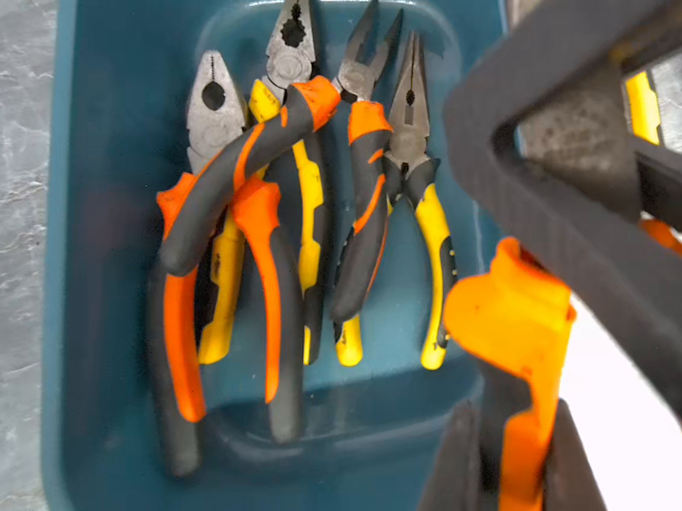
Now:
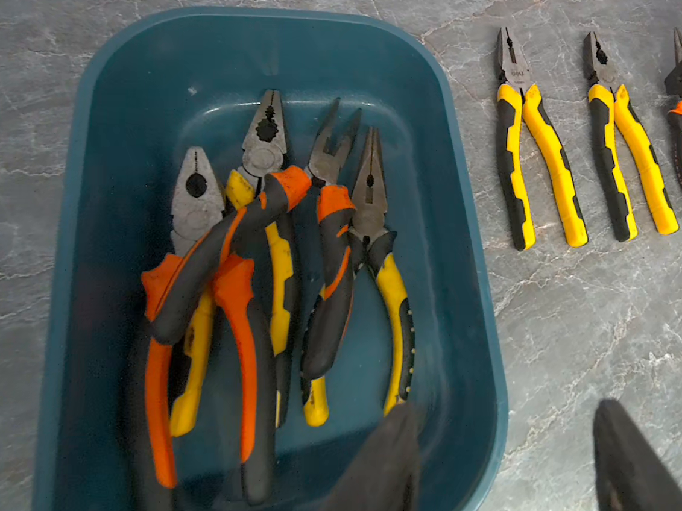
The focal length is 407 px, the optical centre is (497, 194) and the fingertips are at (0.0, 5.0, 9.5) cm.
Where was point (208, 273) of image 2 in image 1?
[221, 197]
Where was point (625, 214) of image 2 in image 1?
out of view
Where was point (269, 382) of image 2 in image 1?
[297, 318]
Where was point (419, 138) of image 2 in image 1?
[468, 46]
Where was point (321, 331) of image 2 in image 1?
[349, 268]
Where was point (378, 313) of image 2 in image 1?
[417, 251]
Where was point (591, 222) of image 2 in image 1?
[676, 157]
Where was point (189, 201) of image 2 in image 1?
[205, 114]
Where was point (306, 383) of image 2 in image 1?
[337, 322]
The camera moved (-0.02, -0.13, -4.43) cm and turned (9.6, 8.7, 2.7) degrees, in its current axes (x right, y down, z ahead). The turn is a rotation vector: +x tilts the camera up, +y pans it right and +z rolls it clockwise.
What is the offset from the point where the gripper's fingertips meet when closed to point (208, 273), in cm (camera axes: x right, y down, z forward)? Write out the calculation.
Match in image 1: (221, 197)
Lens distortion: small
Corrected for the turn = (221, 197) rotated by (-9.6, -8.7, -2.7) degrees = (115, 288)
Parallax in x = 115 − 208 = -93 px
Pixels from centre = 115 − 497 = -382 px
Depth = (focal length × move right − pixels from centre × move ahead) / parallax = (407 × (-0.02) − (-382) × (-4.43)) / (-93) = (-8.14 − 1692.26) / (-93) = -1700.4 / (-93) = 18.3 cm
Right of the camera ≈ -13.1 cm
Down from the camera ≈ 3.3 cm
Offset = (right, down, depth) − fingertips = (-13.1, 3.3, 18.3) − (0.0, 5.0, 9.5) = (-13.1, -1.7, 8.8) cm
Would the fingertips close on that exact spot? no
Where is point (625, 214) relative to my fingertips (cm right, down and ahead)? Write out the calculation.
Match in image 1: out of view, so can't triangulate
Estimated depth ≈ 30.8 cm
Right of the camera = (x − centre x) × depth / focal length = (625 − 497) × 30.8 / 407 = 9.7 cm
Down from the camera = (y − centre y) × depth / focal length = (214 − 194) × 30.8 / 407 = 1.5 cm
Offset = (right, down, depth) − fingertips = (9.7, 1.5, 30.8) − (0.0, 5.0, 9.5) = (9.7, -3.5, 21.3) cm
Would the fingertips close on that exact spot? no
